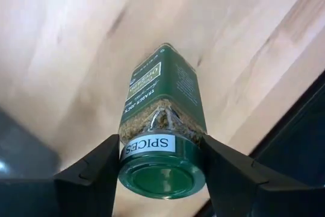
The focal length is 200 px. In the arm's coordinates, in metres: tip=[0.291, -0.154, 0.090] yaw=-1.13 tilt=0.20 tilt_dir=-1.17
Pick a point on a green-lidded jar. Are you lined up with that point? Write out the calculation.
Green-lidded jar: pixel (160, 114)
Where the gripper would land: (154, 144)
Error right in the image ≈ 0.002 m
Error up in the image ≈ 0.018 m
Image right, in the arm's axes = (cos(yaw), sin(yaw)) = (cos(-1.13), sin(-1.13)) = (0.427, -0.904)
Image up, in the arm's axes = (-sin(yaw), cos(yaw)) = (0.904, 0.427)
Move = error right × image right + error up × image up = 0.002 × (0.427, -0.904) + 0.018 × (0.904, 0.427) = (0.017, 0.006) m
New position = tip + move = (0.291, -0.154) + (0.017, 0.006) = (0.308, -0.148) m
Length of the move = √(0.017² + 0.006²) = 0.018 m
Lined up (within 0.02 m)? 0.018 < 0.02, so yes
